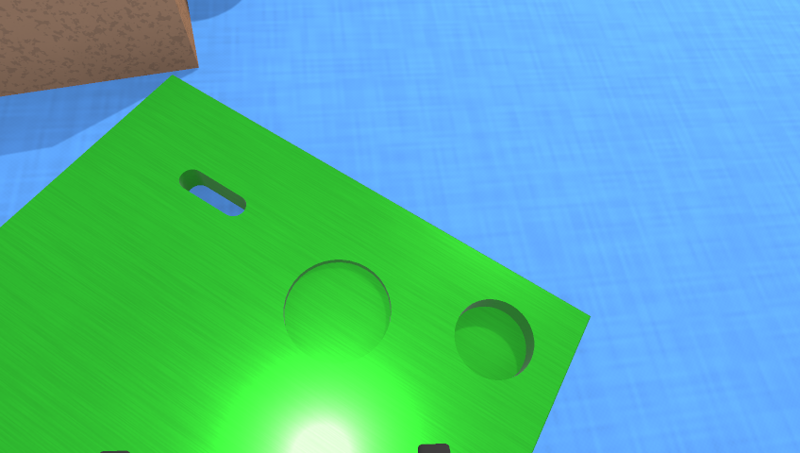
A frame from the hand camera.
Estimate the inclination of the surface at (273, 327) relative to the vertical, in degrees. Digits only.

90

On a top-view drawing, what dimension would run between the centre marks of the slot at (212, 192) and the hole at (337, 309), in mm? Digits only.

74

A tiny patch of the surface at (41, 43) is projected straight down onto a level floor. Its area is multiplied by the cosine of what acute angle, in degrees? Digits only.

90

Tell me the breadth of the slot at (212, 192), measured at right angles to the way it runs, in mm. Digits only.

10

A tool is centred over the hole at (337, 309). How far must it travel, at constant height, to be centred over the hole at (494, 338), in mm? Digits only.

62

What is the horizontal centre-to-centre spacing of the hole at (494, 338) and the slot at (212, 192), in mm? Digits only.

131

